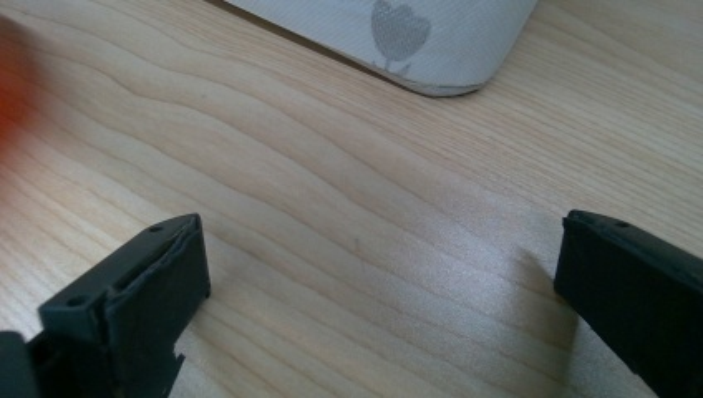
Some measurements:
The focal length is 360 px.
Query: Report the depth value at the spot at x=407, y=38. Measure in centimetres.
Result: 11 cm
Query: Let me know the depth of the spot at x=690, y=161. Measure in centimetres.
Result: 11 cm
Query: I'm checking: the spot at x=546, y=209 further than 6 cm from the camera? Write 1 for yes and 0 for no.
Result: 1
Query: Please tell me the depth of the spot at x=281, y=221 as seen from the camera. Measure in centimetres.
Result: 11 cm
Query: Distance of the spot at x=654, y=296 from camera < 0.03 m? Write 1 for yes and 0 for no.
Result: 0
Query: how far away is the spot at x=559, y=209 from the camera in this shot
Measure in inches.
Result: 4 in
